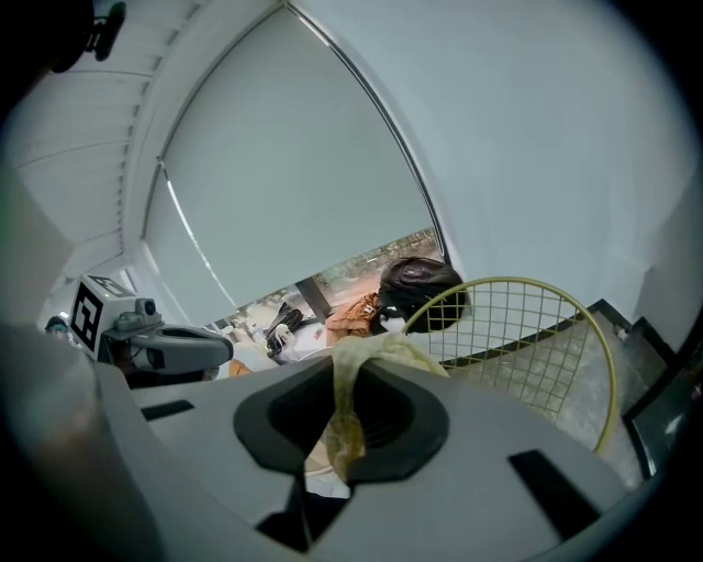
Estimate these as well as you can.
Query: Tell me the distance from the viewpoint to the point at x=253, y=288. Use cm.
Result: 120.7 cm
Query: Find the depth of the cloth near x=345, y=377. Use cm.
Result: 9.5 cm
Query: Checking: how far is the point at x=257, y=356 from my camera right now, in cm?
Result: 108.2 cm
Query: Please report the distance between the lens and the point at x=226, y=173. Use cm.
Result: 84.0 cm
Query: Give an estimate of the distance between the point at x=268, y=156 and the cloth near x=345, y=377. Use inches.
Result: 41.7 in
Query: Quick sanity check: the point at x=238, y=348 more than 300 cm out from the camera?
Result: no
